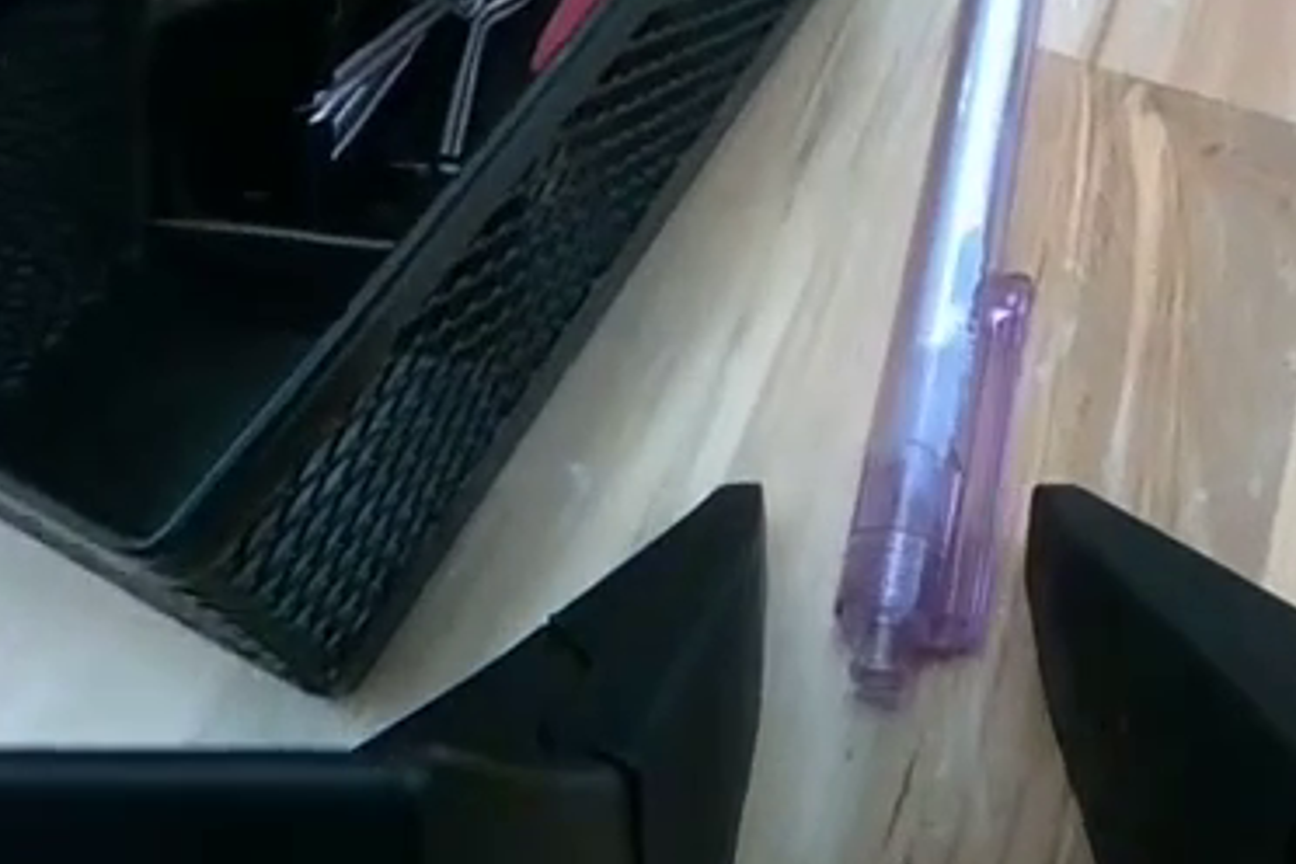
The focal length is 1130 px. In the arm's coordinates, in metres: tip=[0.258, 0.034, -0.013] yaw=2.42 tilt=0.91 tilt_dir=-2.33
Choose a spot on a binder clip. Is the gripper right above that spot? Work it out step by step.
Binder clip: pixel (423, 5)
Where the gripper would land: (905, 540)
Error right in the picture ≈ -0.053 m
Error up in the picture ≈ 0.056 m
Picture right, in the arm's axes = (cos(yaw), sin(yaw)) = (cos(2.42), sin(2.42)) = (-0.751, 0.661)
Picture up, in the arm's axes = (-sin(yaw), cos(yaw)) = (-0.661, -0.751)
Move = error right * picture right + error up * picture up = -0.053 * (-0.751, 0.661) + 0.056 * (-0.661, -0.751) = (0.003, -0.077) m
Target = tip + move = (0.258, 0.034) + (0.003, -0.077) = (0.261, -0.043) m
Length of the move = sqrt(0.003^2 + (-0.077)^2) = 0.077 m
Lined up (within 0.02 m)? 0.077 >= 0.02, so no
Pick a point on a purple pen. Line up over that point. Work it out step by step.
Purple pen: pixel (952, 263)
Where the gripper would land: (905, 540)
Error right in the picture ≈ 0.005 m
Error up in the picture ≈ 0.029 m
Picture right, in the arm's axes = (cos(yaw), sin(yaw)) = (cos(2.42), sin(2.42)) = (-0.751, 0.661)
Picture up, in the arm's axes = (-sin(yaw), cos(yaw)) = (-0.661, -0.751)
Move = error right * picture right + error up * picture up = 0.005 * (-0.751, 0.661) + 0.029 * (-0.661, -0.751) = (-0.023, -0.018) m
Target = tip + move = (0.258, 0.034) + (-0.023, -0.018) = (0.235, 0.016) m
Length of the move = sqrt((-0.023)^2 + (-0.018)^2) = 0.029 m
Lined up before the move (within 0.02 m)? 0.029 >= 0.02, so no
